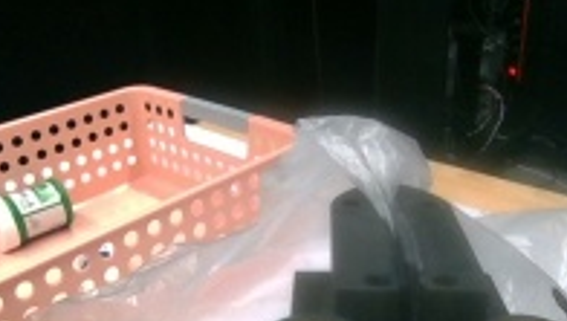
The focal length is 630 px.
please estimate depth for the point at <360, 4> ~143 cm
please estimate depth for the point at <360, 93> ~151 cm
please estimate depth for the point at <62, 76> ~129 cm
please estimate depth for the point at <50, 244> ~48 cm
